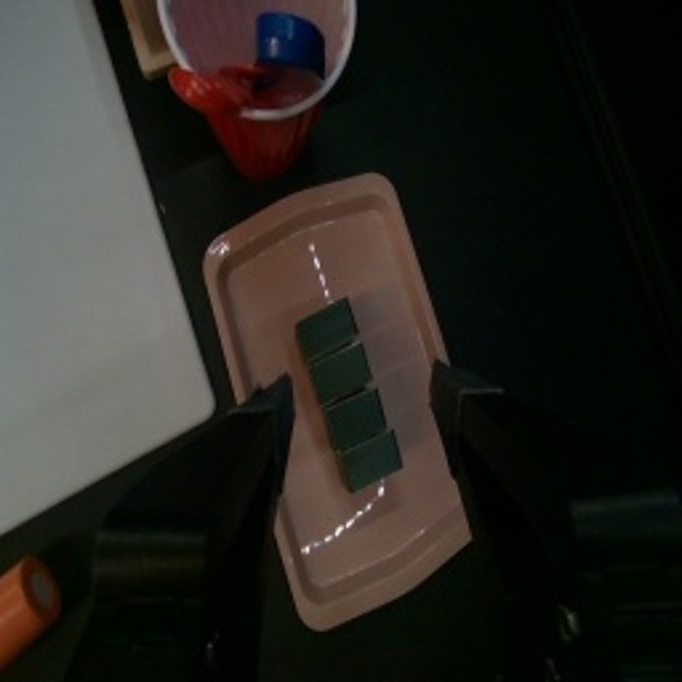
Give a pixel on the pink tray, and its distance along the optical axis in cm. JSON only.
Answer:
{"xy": [403, 267], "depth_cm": 33.2}

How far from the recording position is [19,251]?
0.959ft

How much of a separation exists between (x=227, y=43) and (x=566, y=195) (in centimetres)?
29.5

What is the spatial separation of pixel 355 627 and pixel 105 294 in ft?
0.83

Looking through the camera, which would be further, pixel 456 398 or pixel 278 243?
pixel 278 243

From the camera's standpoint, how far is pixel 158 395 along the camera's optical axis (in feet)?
0.97

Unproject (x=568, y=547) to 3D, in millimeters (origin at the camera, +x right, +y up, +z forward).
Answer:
(40, -27, 73)

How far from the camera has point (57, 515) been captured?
0.28 meters

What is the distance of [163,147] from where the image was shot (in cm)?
31.8

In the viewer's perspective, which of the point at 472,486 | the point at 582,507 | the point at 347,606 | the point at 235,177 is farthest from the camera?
the point at 235,177

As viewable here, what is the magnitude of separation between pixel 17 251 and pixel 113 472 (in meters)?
0.14

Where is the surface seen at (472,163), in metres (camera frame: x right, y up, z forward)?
(0.111, 0.115, 0.357)

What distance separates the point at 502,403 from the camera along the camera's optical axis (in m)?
0.11

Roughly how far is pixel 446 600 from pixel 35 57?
43.3cm

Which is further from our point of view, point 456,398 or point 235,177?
point 235,177

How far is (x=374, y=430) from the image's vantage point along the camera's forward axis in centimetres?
27.7

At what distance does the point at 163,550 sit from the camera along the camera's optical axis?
7.0cm

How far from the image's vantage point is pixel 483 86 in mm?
369
